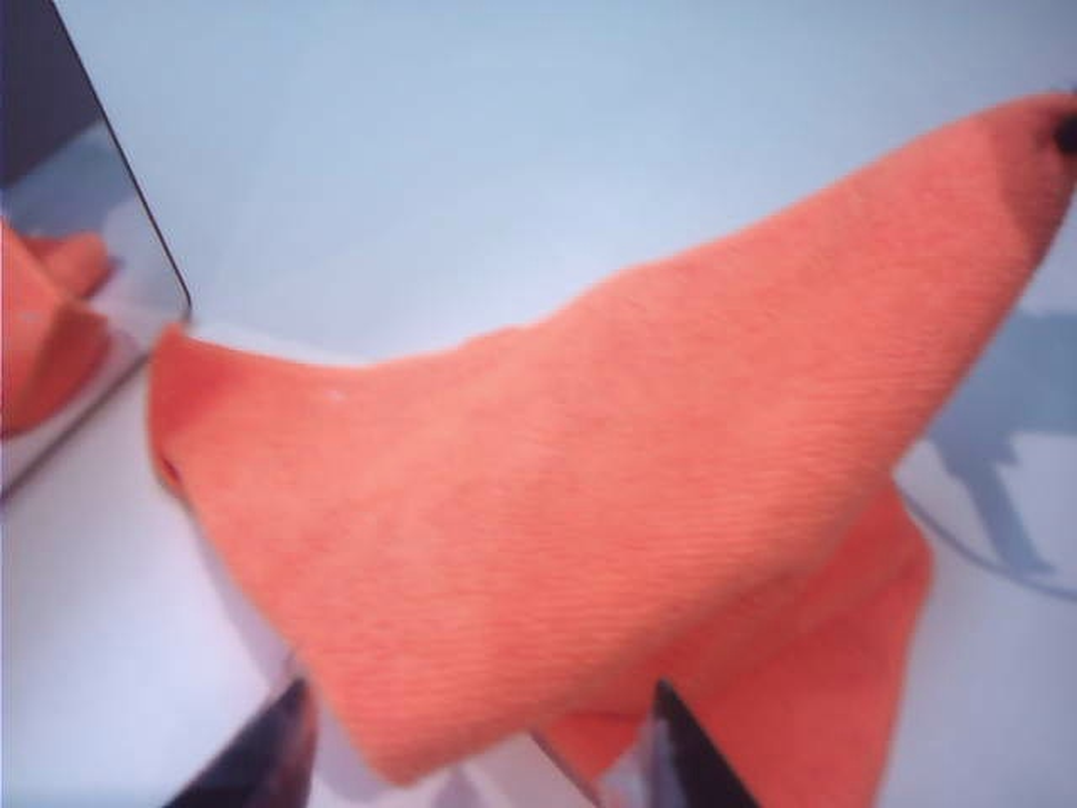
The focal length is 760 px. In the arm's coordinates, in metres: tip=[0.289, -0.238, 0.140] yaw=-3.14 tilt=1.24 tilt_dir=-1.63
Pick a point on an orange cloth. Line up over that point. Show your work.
Orange cloth: pixel (514, 526)
Going straight down, the gripper lands: below the picture
Offset right in the picture ≈ 0.009 m
Offset up in the picture ≈ 0.063 m
Picture right, in the arm's axes = (cos(yaw), sin(yaw)) = (cos(-3.14), sin(-3.14)) = (-1.000, -0.002)
Picture up, in the arm's axes = (-sin(yaw), cos(yaw)) = (0.002, -1.000)
Move = offset right × picture right + offset up × picture up = 0.009 × (-1.000, -0.002) + 0.063 × (0.002, -1.000) = (-0.009, -0.063) m
Goal = tip + move = (0.289, -0.238) + (-0.009, -0.063) = (0.280, -0.301) m
Length of the move = √((-0.009)² + (-0.063)²) = 0.064 m
Lined up before moving (within 0.02 m)? 0.064 ≥ 0.02, so no
